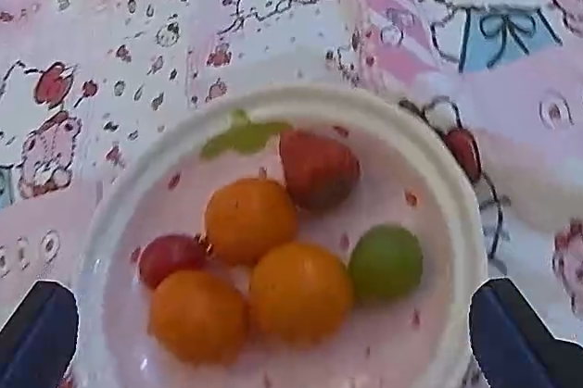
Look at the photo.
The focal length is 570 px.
To get the white plate at (445,186) over to the red tomato at (169,257), would it have to go right or left in the image?
A) right B) left
B

Is the green grape at (386,262) narrow enough for gripper fingers that max out at 2 cm?
A) No B) Yes
A

Keeping the red tomato at (169,257) where it is, which way must the green grape at (386,262) be moved to reach it, right or left?
A) right B) left
B

